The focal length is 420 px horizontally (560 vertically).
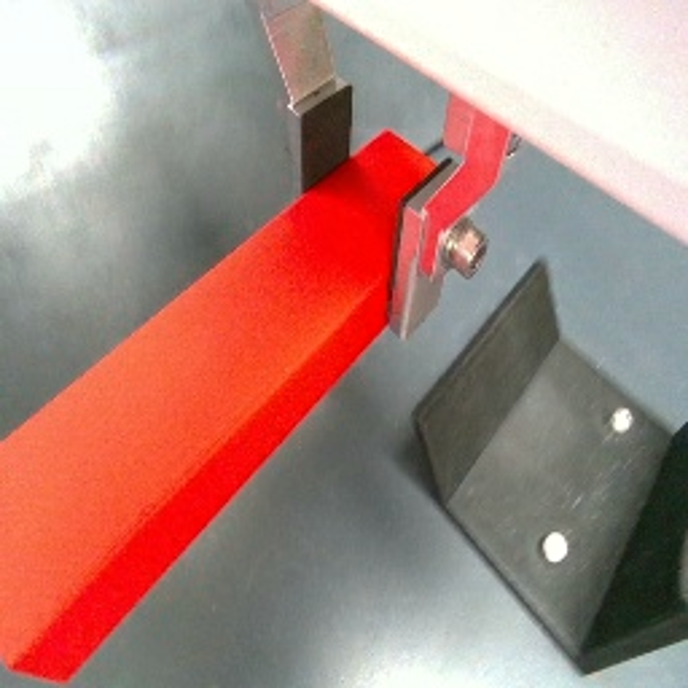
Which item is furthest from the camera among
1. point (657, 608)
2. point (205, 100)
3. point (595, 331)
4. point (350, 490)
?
point (595, 331)

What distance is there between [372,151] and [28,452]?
14.3cm

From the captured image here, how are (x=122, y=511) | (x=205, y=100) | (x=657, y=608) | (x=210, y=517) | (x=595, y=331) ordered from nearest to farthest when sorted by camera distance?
(x=122, y=511), (x=210, y=517), (x=657, y=608), (x=205, y=100), (x=595, y=331)

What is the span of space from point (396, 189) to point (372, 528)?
121 mm

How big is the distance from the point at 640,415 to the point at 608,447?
0.097 feet

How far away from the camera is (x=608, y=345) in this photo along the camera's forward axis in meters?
0.27

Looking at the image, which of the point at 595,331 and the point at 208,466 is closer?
the point at 208,466

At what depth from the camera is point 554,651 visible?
0.605ft

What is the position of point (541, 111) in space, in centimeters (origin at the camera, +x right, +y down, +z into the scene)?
(3.0, -2.5, 6.0)

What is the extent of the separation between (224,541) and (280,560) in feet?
0.09

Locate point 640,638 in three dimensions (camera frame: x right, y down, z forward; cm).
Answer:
(10.7, 7.7, 14.6)

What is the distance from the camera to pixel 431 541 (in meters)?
0.20

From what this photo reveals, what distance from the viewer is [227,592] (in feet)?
0.62

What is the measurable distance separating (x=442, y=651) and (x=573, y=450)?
4.25 inches

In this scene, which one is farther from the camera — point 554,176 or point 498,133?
point 554,176

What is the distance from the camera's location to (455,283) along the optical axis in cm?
28.6

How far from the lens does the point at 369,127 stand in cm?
31.4

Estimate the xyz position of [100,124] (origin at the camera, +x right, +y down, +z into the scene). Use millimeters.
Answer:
(-124, -88, 220)

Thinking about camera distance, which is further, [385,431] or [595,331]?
[595,331]

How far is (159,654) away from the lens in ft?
0.58

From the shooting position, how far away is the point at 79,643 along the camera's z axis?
10.1cm

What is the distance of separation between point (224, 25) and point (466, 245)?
21.1 centimetres

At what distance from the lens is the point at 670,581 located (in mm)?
145
